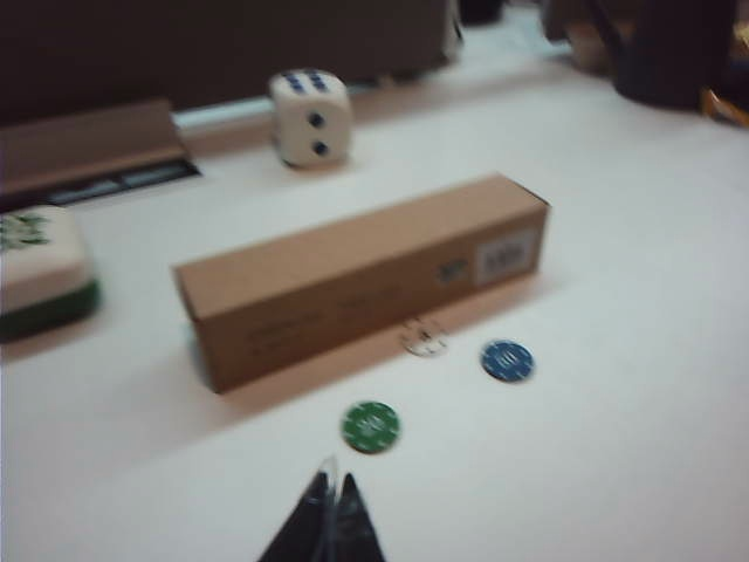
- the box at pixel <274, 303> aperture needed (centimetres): 9
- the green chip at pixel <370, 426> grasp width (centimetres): 4
